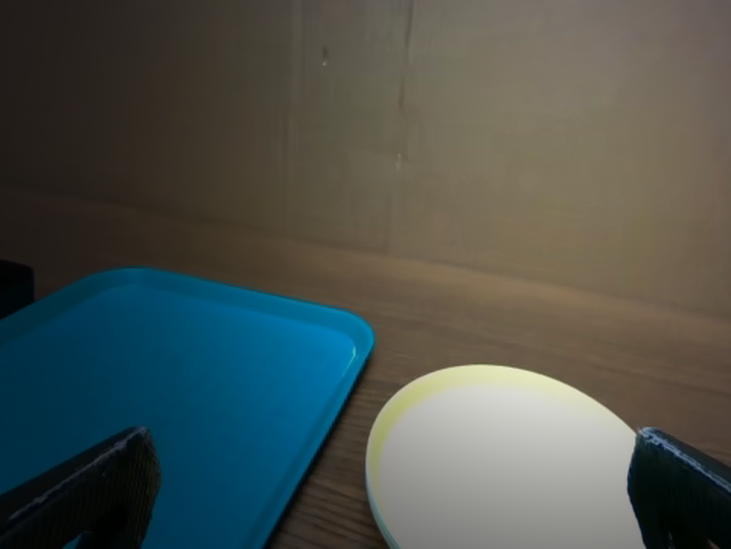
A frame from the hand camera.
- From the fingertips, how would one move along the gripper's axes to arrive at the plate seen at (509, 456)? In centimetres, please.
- 7.9 centimetres right, then 18.3 centimetres down, then 18.3 centimetres forward
